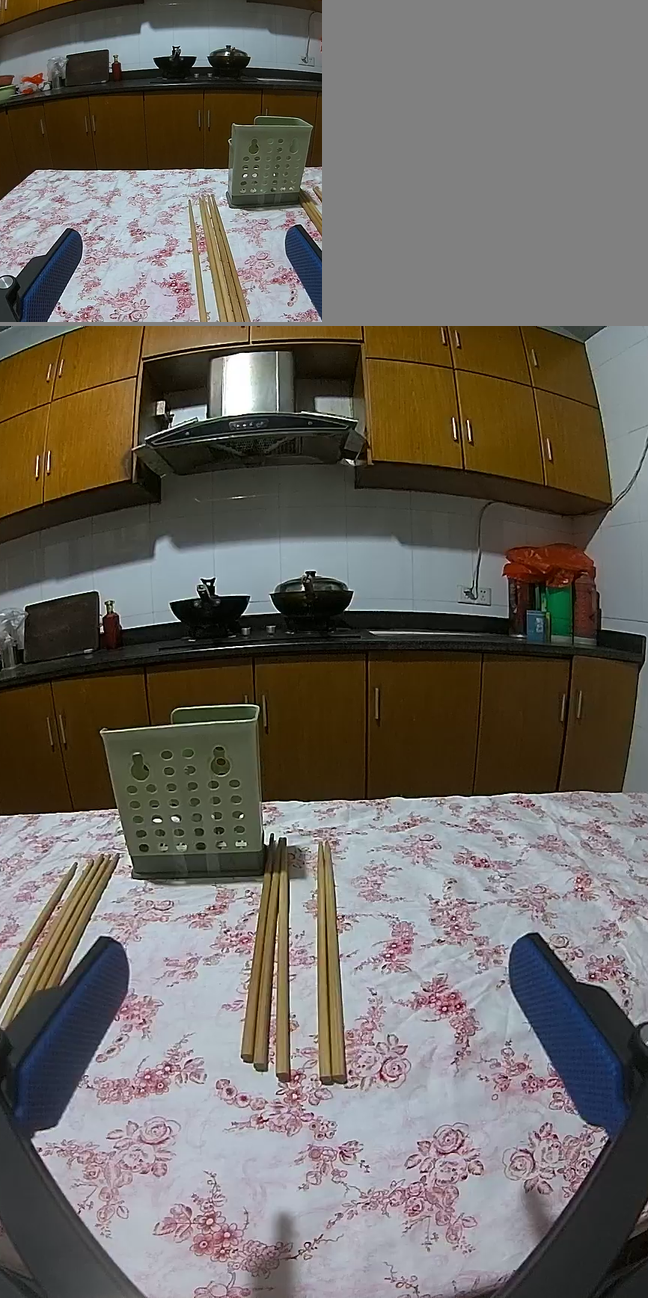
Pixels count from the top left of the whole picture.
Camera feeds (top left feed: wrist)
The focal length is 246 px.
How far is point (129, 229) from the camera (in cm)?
35.2
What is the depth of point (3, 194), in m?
1.493
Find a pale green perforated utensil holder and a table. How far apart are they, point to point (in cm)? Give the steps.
Pale green perforated utensil holder: pixel (269, 168), depth ≈ 37.9 cm
Table: pixel (114, 219), depth ≈ 37.7 cm
Gap in the image plane ≈ 26.4 cm
Depth gap = 37.9 − 37.7 = 0.2 cm
Distance = √(gap in the image plane² + depth gap²) = √(26.4² + 0.2²) = 26.4 cm
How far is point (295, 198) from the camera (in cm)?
40.6
